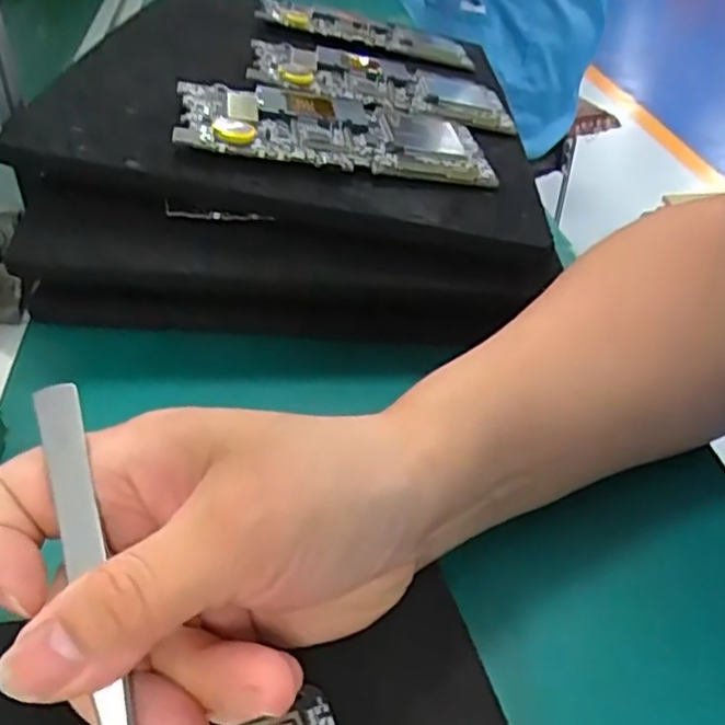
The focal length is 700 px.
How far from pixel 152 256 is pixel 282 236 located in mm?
58

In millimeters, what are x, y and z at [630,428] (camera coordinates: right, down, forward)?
(98, 24, 258)

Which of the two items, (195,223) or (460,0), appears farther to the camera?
(460,0)

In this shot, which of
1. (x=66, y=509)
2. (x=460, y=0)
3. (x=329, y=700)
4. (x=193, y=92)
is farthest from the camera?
(x=460, y=0)

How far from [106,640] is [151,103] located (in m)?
0.28

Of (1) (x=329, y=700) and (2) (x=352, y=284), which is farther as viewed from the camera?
(2) (x=352, y=284)

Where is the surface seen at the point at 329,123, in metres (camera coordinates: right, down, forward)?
(-0.017, -0.122, 0.358)

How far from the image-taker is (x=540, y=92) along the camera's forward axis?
1.06 metres

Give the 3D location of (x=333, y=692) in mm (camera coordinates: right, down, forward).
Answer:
(-8, 95, 202)

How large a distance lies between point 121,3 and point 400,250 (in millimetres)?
637

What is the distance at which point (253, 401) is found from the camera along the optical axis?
0.31m

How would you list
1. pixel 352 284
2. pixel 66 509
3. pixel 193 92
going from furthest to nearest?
pixel 193 92 → pixel 352 284 → pixel 66 509

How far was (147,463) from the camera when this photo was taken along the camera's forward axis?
17.8cm

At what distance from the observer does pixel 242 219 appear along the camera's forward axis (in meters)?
0.32

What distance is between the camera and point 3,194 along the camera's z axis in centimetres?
33.7

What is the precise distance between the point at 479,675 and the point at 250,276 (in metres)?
0.18

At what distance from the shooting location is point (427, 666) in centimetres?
21.3

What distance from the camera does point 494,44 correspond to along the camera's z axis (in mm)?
1010

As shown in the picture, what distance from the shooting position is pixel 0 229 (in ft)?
1.12

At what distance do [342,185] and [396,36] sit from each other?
0.797ft

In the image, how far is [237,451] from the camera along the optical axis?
176mm

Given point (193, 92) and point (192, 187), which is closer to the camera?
point (192, 187)

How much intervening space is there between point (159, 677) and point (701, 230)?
0.27 metres
